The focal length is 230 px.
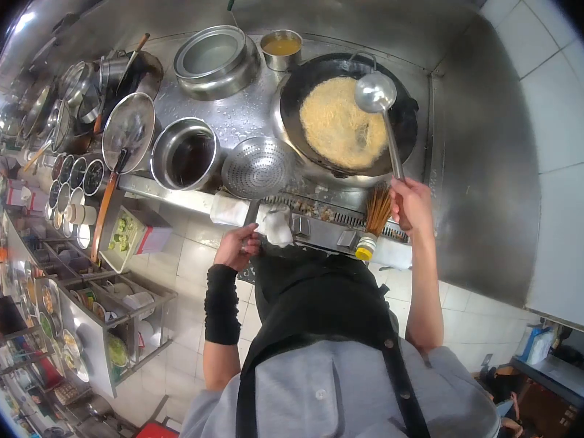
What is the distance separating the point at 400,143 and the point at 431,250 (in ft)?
1.29

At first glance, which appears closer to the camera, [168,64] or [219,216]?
[219,216]

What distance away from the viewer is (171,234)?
161.6 centimetres

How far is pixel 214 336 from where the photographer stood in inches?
16.33

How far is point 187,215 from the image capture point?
1.58m

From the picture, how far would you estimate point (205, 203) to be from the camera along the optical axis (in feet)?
2.50

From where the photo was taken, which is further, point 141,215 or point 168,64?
point 141,215

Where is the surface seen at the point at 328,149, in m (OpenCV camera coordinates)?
(0.113, -0.212, 0.660)

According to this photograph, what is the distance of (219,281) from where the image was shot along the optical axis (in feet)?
1.50

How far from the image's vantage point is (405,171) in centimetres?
79.4

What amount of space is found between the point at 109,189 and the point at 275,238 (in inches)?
24.52

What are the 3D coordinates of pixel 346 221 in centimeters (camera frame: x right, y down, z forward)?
(19.5, 0.8, 79.1)

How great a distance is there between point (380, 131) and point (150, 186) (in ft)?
2.90

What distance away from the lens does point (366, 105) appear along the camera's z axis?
63.2cm

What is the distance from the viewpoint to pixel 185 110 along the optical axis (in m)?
0.85

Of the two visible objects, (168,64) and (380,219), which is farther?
(168,64)

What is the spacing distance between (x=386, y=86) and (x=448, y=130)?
39.6cm

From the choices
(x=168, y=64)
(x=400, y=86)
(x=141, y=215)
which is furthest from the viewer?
(x=141, y=215)

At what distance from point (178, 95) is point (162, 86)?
128mm

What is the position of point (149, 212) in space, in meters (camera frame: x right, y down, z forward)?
(-1.155, -0.057, 1.557)

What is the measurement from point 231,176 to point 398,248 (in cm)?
62.7

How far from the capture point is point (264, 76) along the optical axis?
0.84 meters

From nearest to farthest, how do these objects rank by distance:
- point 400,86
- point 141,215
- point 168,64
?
point 400,86, point 168,64, point 141,215
